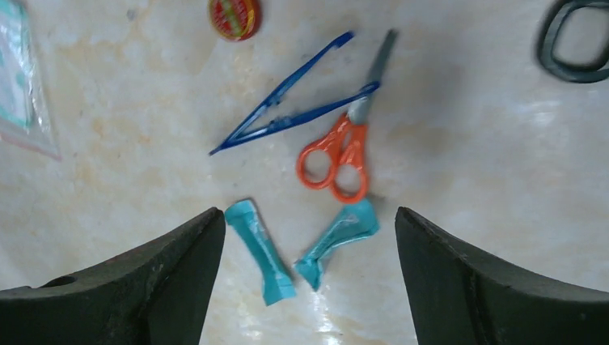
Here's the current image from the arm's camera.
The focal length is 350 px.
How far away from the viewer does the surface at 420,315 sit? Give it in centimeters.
11
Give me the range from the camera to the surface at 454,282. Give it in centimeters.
9
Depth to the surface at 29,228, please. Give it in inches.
13
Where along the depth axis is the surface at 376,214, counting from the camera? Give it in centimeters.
20
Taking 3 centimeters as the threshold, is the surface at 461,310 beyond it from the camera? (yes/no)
yes
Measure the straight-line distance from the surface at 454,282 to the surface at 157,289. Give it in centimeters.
7
